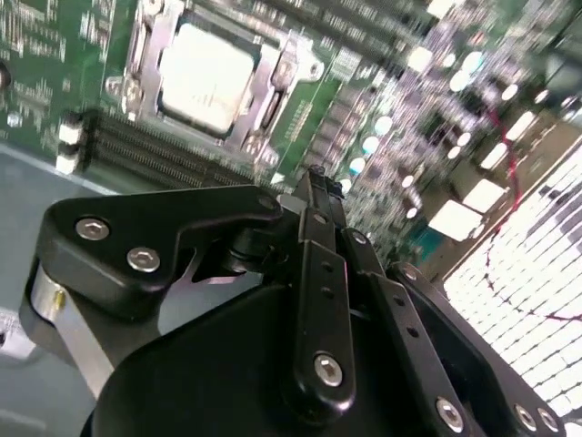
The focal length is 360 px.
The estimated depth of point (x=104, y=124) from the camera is 20.6 centimetres.
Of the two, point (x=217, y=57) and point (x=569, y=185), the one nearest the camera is point (x=217, y=57).
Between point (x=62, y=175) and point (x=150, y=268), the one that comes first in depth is point (x=150, y=268).
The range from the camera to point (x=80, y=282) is 6.8 centimetres.
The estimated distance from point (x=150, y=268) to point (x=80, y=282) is 1.3 centimetres.
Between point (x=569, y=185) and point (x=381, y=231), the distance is 12.2 centimetres.
